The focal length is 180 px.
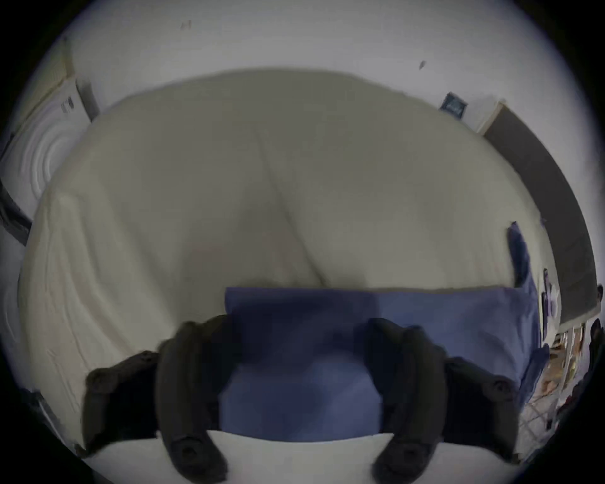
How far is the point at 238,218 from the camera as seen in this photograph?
0.443ft

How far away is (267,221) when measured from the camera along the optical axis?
137 mm

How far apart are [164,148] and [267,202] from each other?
0.585 feet

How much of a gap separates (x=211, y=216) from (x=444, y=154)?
38.5 cm

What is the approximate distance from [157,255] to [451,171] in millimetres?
419

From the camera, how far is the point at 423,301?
0.438ft

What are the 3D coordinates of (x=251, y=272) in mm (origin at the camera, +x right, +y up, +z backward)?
(-35, -20, -119)

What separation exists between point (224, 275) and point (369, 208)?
0.14m

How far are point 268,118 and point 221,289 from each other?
23.0 centimetres

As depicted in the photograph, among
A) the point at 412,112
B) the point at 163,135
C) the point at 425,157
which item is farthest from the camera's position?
the point at 412,112

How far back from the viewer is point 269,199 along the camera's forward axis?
0.480 feet

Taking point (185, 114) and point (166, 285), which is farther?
point (185, 114)

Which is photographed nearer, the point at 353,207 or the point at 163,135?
the point at 353,207

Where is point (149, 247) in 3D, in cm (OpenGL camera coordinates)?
(-12.9, -0.4, -11.4)

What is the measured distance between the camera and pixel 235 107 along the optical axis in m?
0.22

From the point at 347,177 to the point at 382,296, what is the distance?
118 mm

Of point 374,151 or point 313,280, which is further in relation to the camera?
point 374,151

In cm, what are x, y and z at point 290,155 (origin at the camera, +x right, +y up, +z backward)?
(-1.3, 9.2, -17.5)

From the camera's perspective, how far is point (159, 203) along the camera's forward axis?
0.432 ft

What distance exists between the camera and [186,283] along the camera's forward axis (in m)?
0.11

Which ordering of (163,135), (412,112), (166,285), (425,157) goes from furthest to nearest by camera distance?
(412,112) → (425,157) → (163,135) → (166,285)

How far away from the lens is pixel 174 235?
0.12 meters

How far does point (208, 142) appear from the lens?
17.5 centimetres
